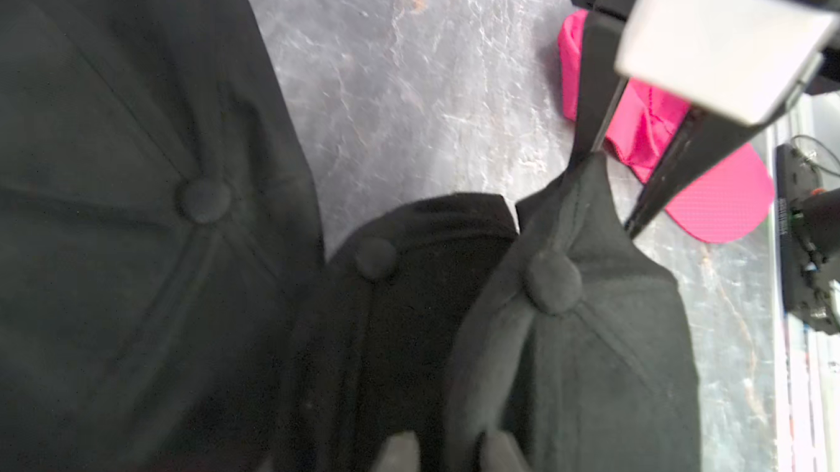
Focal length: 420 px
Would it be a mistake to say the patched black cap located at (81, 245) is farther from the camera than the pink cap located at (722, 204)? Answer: Yes
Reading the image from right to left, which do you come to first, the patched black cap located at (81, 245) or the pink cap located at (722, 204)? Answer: The pink cap
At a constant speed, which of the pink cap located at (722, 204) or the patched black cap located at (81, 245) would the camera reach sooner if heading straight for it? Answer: The patched black cap
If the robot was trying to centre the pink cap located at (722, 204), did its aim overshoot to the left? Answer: Yes
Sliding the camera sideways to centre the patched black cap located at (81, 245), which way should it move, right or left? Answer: Left
